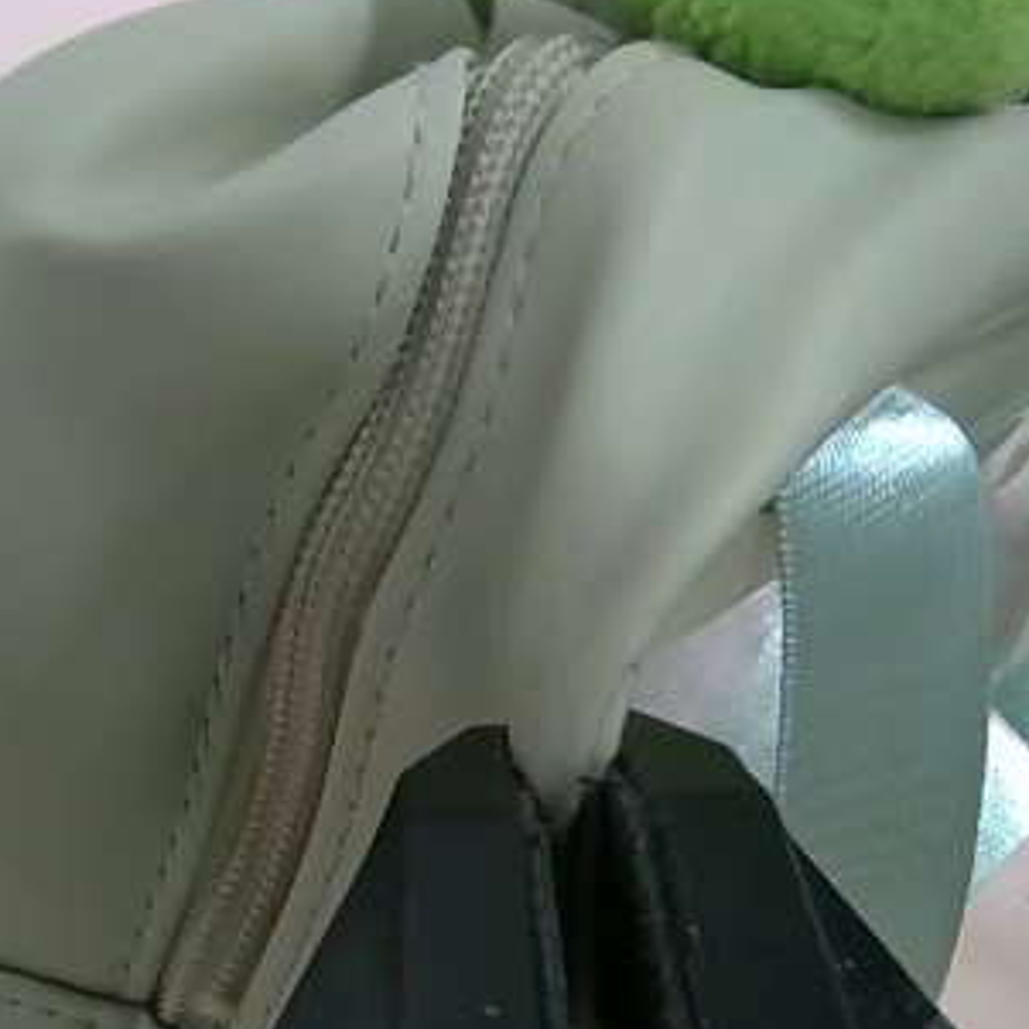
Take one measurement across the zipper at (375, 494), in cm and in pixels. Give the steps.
Actual size ≈ 9.1 cm
Edge pixels: (178, 1023), (545, 39)
Size in the image = √((545 − 178)² + (1023 − 39)²) = 1050 px
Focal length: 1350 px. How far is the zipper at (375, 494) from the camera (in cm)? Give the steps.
Distance from the camera = focal length × actual size / size in the image = 1350 × 9.1 / 1050 = 11.7 cm
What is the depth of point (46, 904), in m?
0.123
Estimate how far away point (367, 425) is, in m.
0.107
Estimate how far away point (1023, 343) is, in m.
0.133
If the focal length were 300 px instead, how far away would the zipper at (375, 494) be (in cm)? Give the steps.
Distance from the camera = focal length × actual size / size in the image = 300 × 9.1 / 1050 = 2.6 cm
